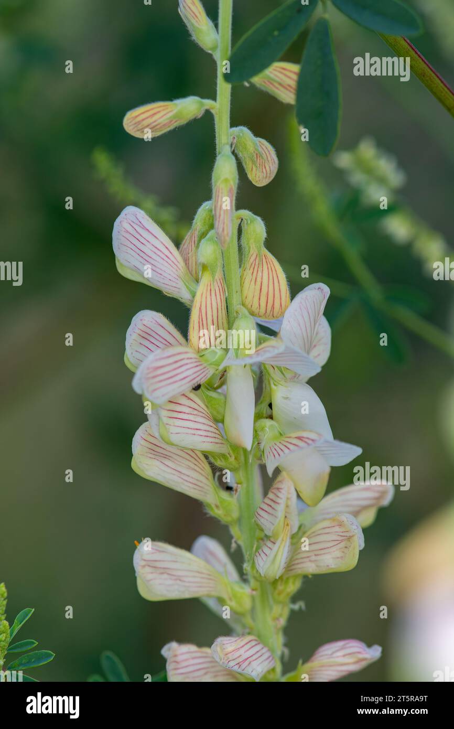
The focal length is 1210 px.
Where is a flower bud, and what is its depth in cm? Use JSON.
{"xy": [209, 297], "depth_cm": 12.5}
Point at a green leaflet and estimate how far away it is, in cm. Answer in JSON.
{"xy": [321, 89], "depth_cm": 12.5}
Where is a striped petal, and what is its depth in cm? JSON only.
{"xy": [150, 255], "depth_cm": 13.0}
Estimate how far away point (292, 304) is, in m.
0.126
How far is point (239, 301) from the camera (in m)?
0.128
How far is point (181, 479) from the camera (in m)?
0.134
